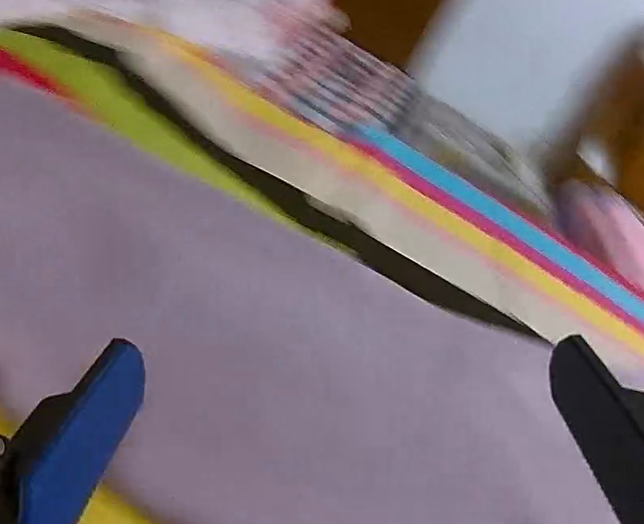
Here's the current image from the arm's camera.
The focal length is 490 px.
Question: How far is the spot at pixel 140,67 from me, looking through this camera?
Answer: about 353 mm

Question: Tell me which of the spot at pixel 171,477 and the spot at pixel 58,412 sits nearer to the lens.
Answer: the spot at pixel 58,412

Question: The spot at pixel 216,110 is how far from the camera?
Answer: about 377 mm

Question: Depth ordering question: the spot at pixel 108,103 in front of the spot at pixel 585,260 relative to the camera? True or false?
Answer: true

Question: Estimate depth: the spot at pixel 207,300.
Answer: about 240 mm

